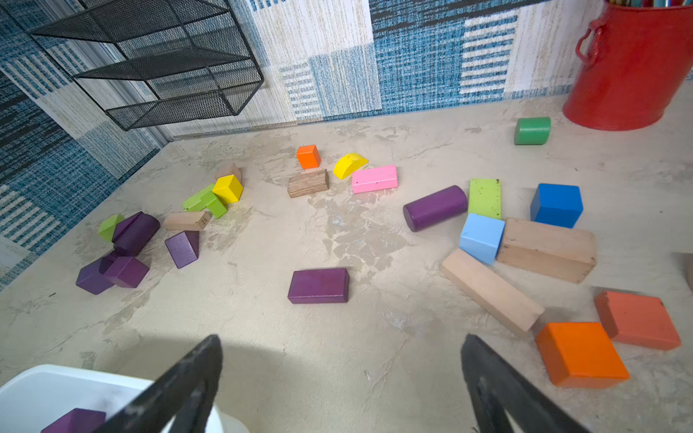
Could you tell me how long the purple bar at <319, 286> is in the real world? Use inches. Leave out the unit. 2.4
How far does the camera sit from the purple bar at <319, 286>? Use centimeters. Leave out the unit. 24.3
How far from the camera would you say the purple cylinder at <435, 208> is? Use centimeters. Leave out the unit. 25.4
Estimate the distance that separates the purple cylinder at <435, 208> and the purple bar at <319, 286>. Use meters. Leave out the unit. 0.140
